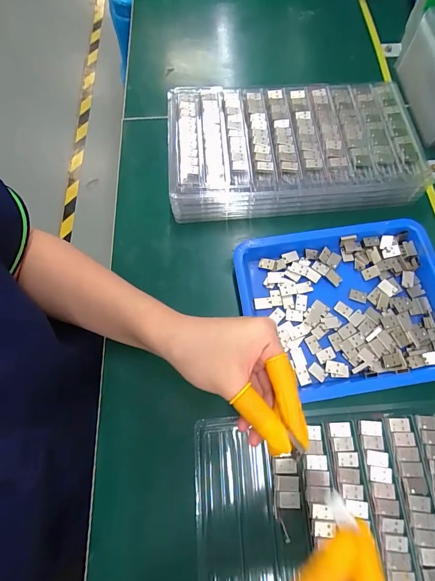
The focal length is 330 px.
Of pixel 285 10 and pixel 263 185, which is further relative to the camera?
pixel 285 10

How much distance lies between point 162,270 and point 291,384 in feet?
0.726

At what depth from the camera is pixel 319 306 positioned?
347 millimetres

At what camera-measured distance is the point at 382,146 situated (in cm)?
37.3

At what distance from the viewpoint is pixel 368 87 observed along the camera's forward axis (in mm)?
407

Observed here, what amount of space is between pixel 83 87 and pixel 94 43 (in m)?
0.314

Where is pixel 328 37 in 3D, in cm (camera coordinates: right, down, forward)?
(19.6, -44.4, 55.8)

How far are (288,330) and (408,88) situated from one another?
1.544 feet

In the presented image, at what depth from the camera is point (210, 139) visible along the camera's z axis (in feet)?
1.265

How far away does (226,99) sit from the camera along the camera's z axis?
0.409 m

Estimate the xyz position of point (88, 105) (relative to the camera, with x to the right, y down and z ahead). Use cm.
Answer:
(-61.0, -88.0, 159.0)

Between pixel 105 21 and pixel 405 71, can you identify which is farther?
pixel 105 21

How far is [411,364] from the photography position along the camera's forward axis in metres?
0.318

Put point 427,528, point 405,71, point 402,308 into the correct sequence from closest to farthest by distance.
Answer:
1. point 427,528
2. point 402,308
3. point 405,71

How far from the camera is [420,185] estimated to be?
1.199ft

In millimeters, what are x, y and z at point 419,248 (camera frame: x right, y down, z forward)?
(225, -47, 355)

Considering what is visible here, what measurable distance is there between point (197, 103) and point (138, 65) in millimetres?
180

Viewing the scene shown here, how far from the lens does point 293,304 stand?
35.2 cm

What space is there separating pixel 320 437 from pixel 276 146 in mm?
313

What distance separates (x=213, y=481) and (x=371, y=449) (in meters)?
0.147

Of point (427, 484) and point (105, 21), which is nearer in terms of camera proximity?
point (427, 484)

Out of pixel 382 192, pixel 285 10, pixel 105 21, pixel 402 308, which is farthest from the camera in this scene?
pixel 105 21

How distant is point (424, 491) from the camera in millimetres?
285
